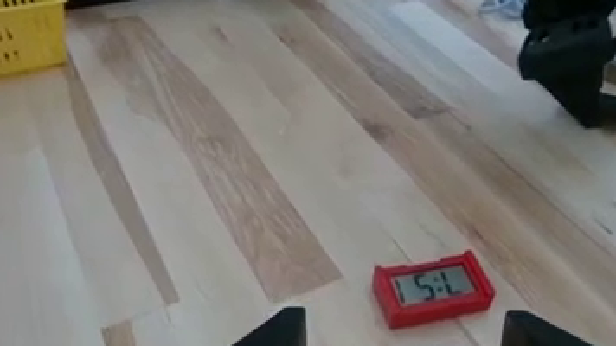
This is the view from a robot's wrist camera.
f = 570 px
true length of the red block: 6.4 centimetres.
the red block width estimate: 3.5 centimetres.
